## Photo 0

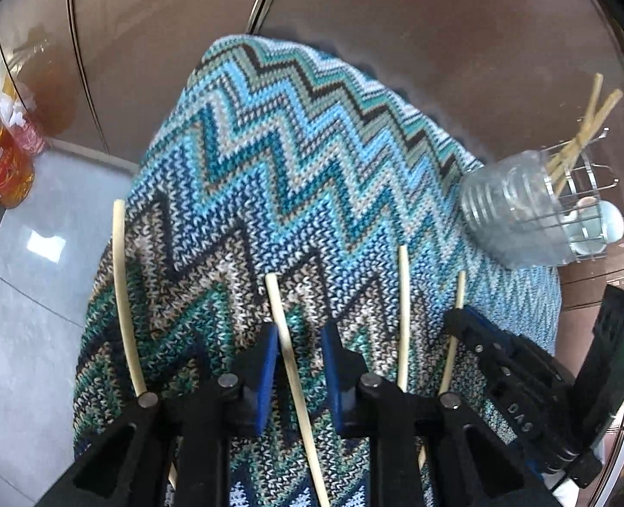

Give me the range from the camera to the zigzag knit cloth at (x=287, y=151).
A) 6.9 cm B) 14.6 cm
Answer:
B) 14.6 cm
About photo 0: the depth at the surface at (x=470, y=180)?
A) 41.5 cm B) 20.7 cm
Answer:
B) 20.7 cm
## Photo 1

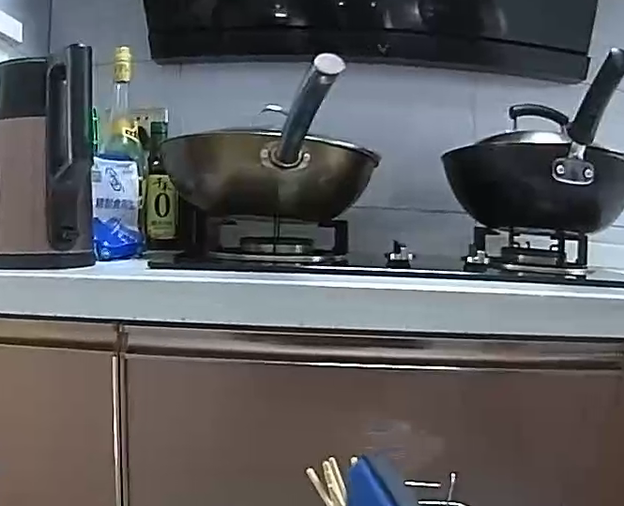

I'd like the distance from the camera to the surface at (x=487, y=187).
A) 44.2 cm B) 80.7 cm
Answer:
B) 80.7 cm
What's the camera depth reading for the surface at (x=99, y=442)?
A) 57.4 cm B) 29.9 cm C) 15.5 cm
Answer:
A) 57.4 cm
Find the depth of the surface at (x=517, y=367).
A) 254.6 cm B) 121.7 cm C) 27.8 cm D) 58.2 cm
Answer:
D) 58.2 cm
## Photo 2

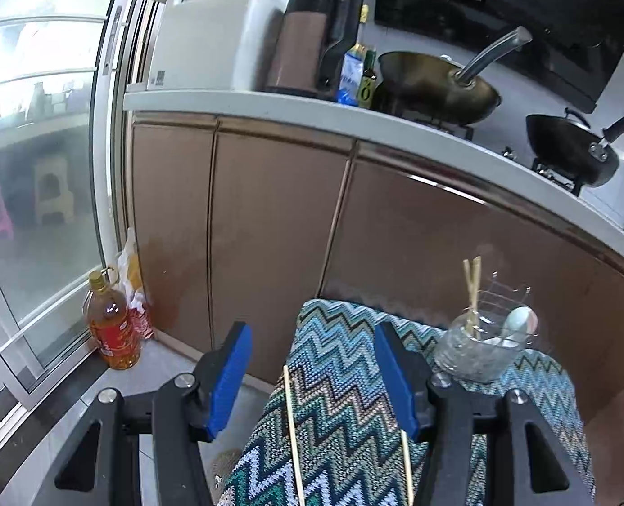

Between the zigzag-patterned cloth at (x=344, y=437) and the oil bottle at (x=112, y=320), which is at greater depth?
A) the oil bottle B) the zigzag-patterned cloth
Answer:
A) the oil bottle
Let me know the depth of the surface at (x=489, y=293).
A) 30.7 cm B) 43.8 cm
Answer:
B) 43.8 cm
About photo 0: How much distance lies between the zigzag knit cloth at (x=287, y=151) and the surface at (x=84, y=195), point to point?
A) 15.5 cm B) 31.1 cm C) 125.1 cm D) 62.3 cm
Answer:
D) 62.3 cm
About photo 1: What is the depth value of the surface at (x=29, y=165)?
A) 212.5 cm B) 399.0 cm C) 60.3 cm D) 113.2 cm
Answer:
C) 60.3 cm
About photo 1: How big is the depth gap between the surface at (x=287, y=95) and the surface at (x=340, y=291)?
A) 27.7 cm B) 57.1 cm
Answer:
B) 57.1 cm
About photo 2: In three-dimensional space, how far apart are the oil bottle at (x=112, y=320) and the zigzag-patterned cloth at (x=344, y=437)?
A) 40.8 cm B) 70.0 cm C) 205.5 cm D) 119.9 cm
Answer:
B) 70.0 cm
